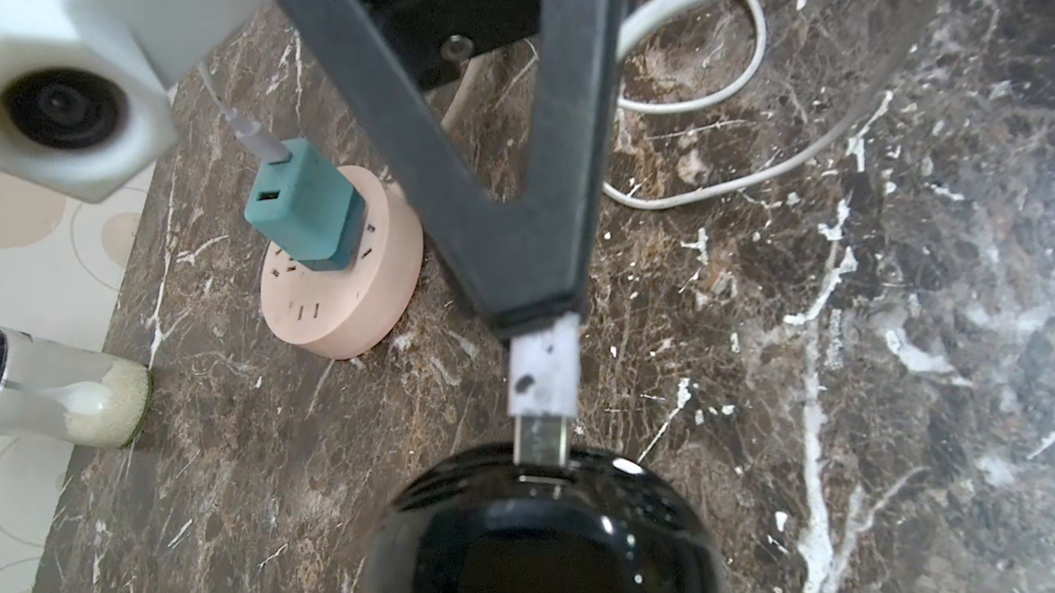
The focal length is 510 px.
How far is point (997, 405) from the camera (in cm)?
15.2
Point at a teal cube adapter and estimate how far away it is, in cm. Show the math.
Location: (304, 205)
Opposite edges: (277, 245), (343, 175)
Span in the image = sqrt((343 - 277)^2 + (245 - 175)^2) = 96 px
Real span ≈ 4.4 cm
Depth = focal length * real span / span in the image = 510 * 4.4 / 96 = 23.4 cm
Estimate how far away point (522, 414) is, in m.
0.075
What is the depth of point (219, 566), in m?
0.303
